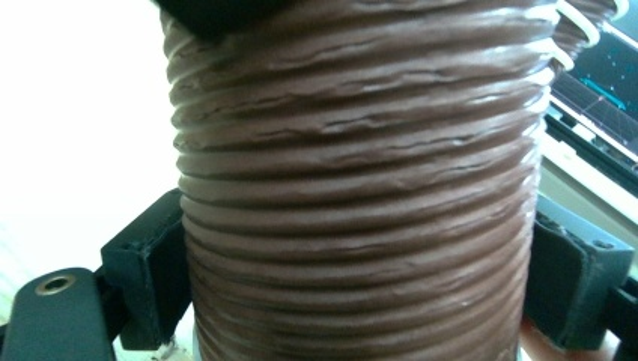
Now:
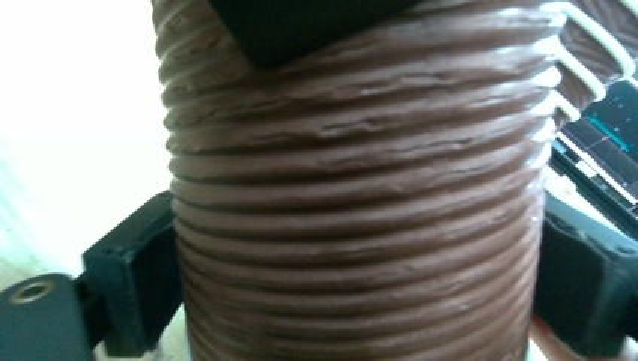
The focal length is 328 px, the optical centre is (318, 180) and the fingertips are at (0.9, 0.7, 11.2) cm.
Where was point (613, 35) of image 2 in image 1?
[578, 8]
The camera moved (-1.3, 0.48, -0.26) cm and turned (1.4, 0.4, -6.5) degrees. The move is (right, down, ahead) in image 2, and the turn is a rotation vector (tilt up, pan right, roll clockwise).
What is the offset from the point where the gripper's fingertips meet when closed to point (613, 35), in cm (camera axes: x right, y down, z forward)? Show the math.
Match in image 1: (578, 8)
Lens distortion: small
Without the rotation = (578, 8) rotated by (-1.4, -0.4, 6.5) degrees = (588, 49)
Shift in x = 588 - 613 = -25 px
Pixels from centre = 588 - 318 = 270 px
Depth = (focal length × move right - pixels from centre × move ahead) / shift = (328 × (-1.3) - 270 × (-0.26)) / (-25) = (-426.4 - (-70.2)) / (-25) = -356.2 / (-25) = 14.2 cm
Right of the camera = (x - centre x) × depth / focal length = (613 - 318) × 14.2 / 328 = 12.8 cm
Down from the camera = (y - centre y) × depth / focal length = (35 - 180) × 14.2 / 328 = -6.3 cm
From the fingertips = (right, down, depth) - fingertips = (12.8, -6.3, 14.2) - (0.9, 0.7, 11.2) = (11.9, -7.0, 3.0) cm
If I closed now, would that point be between the fingertips? no
